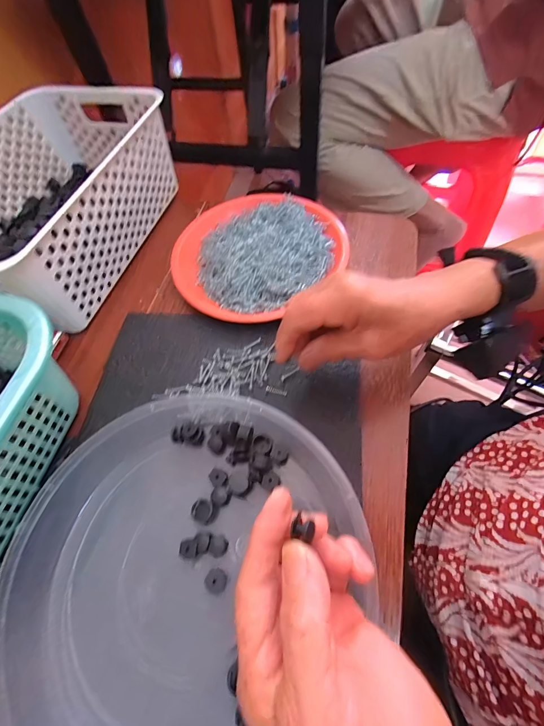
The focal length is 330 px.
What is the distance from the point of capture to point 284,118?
58.1cm

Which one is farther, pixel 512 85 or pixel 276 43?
pixel 276 43

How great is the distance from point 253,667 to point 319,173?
682 millimetres

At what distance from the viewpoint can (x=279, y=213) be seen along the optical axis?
0.390 m

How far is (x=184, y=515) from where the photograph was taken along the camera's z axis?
25.6cm

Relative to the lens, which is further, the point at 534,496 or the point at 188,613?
the point at 534,496

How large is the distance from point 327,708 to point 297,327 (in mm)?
189

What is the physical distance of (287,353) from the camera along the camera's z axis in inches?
10.00

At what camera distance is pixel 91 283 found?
34.9 cm

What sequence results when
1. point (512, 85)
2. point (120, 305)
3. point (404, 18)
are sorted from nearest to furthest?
1. point (120, 305)
2. point (512, 85)
3. point (404, 18)

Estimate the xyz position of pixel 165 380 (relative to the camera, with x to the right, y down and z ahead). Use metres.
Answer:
(-0.107, 0.018, 0.330)

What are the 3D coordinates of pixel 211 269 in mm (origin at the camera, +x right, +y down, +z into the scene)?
(-68, -106, 371)

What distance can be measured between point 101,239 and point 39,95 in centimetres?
25.8

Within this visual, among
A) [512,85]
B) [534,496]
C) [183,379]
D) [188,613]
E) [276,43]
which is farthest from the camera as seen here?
[276,43]

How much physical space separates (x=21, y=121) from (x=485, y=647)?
727 millimetres

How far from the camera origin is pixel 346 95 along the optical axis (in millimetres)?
529

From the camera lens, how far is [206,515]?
0.247 metres

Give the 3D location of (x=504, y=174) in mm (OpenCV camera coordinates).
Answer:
(480, -391, 680)

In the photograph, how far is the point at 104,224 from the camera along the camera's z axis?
13.49 inches

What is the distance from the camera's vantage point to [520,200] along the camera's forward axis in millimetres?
1022

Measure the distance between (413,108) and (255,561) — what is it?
666 mm

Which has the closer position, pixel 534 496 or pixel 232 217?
pixel 534 496

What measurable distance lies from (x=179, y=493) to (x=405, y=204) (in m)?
0.688
